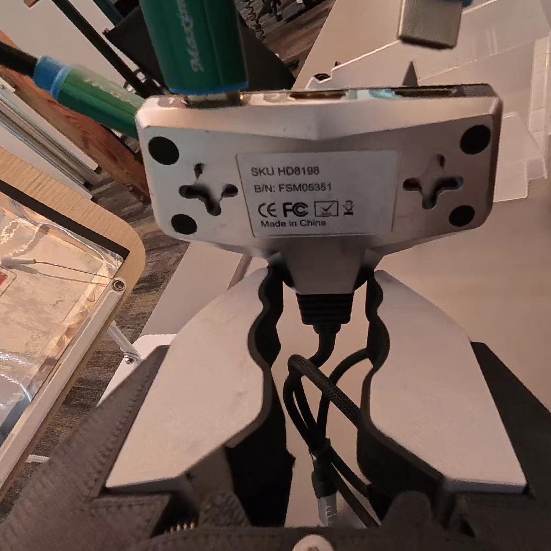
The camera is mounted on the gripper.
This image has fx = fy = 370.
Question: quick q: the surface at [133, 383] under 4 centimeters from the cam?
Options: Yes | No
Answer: No

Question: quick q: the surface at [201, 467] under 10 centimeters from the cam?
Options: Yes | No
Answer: Yes

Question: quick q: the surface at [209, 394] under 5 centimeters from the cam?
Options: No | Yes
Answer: No

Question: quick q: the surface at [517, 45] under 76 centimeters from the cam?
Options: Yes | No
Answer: Yes

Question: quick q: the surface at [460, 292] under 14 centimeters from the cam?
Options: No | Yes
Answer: No

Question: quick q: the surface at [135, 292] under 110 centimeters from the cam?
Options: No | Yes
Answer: No

